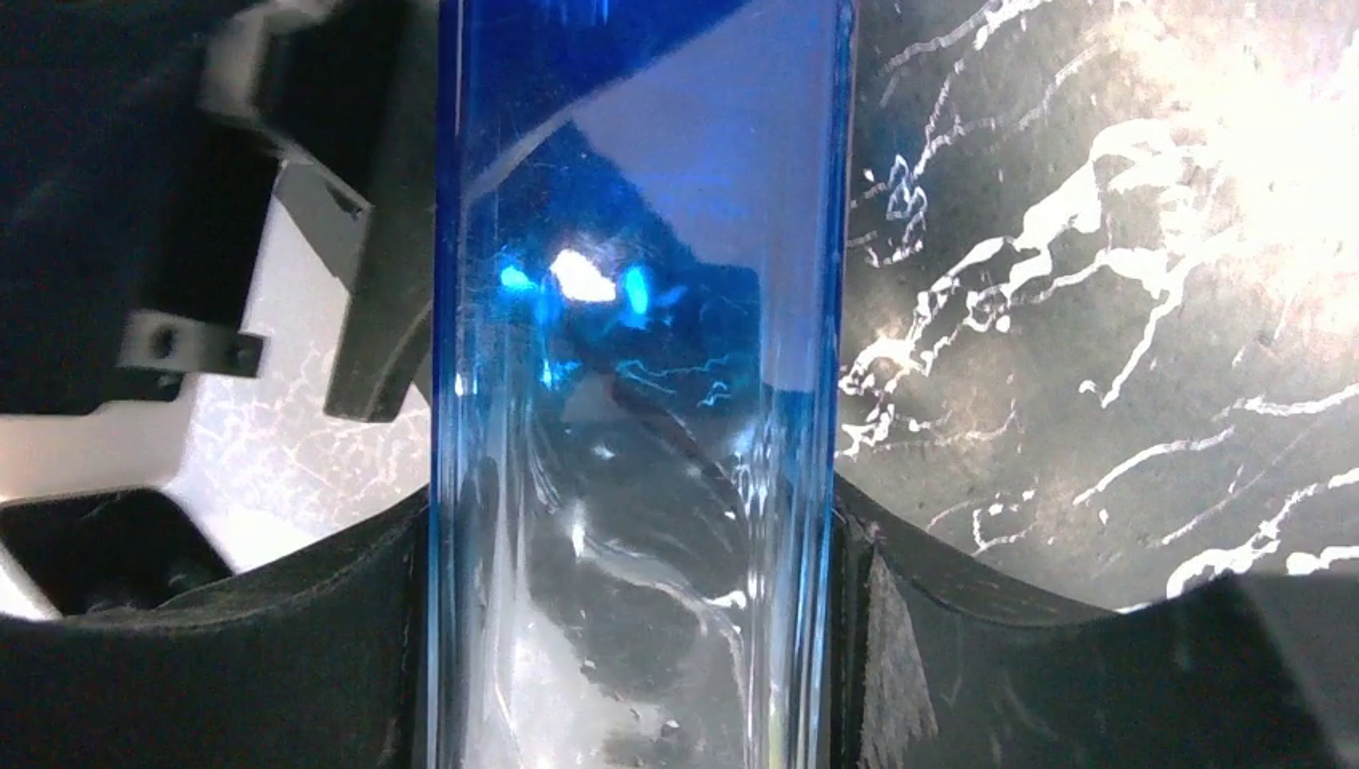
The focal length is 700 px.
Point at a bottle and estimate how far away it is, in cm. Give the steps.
Pixel: (643, 116)
Edge pixels: (437, 380), (834, 387)
Span in pixels = √((834 − 437)² + (387 − 380)²) = 397 px
Real span ≈ 6.0 cm
Depth = focal length × real span ÷ span in pixels = 700 × 6.0 ÷ 397 = 10.6 cm
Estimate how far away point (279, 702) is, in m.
0.06
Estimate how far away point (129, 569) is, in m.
0.12
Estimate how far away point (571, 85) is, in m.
0.10
